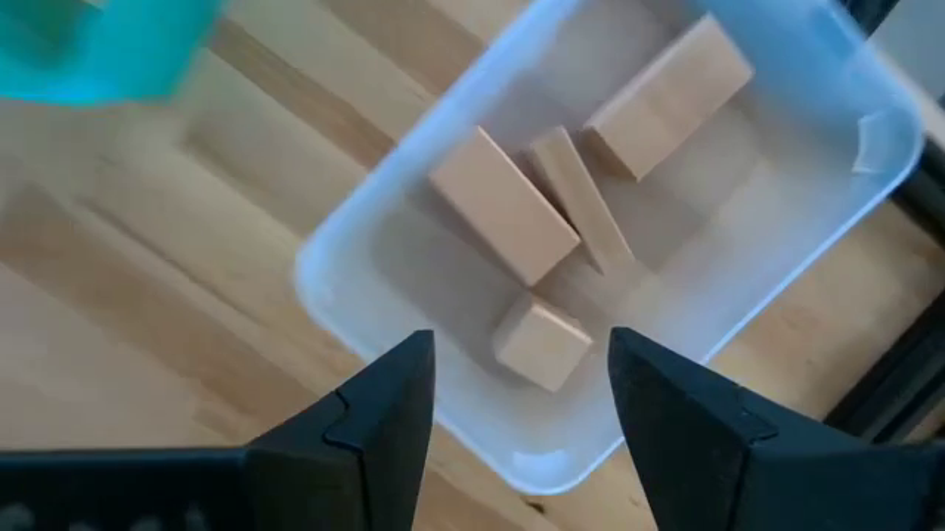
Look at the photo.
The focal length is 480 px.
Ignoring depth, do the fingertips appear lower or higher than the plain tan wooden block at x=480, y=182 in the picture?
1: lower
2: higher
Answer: 1
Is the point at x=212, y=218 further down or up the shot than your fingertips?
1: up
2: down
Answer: 1
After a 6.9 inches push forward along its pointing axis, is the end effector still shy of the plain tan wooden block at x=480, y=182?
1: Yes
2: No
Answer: 2
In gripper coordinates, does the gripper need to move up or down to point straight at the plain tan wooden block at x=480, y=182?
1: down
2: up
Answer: 2
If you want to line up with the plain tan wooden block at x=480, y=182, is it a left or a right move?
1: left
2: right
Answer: 1
